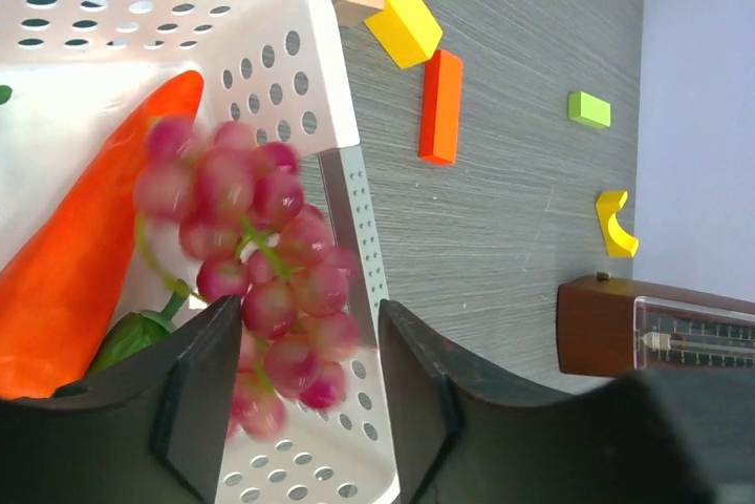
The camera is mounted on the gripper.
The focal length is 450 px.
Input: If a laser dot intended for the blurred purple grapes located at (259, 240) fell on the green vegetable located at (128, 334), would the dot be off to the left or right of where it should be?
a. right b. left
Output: b
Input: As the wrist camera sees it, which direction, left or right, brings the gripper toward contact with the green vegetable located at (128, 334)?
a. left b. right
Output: a
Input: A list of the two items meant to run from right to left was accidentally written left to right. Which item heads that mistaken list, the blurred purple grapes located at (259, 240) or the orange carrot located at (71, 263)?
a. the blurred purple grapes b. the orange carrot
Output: b
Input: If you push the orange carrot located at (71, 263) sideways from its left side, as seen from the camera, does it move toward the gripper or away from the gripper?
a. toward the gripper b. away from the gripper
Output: a
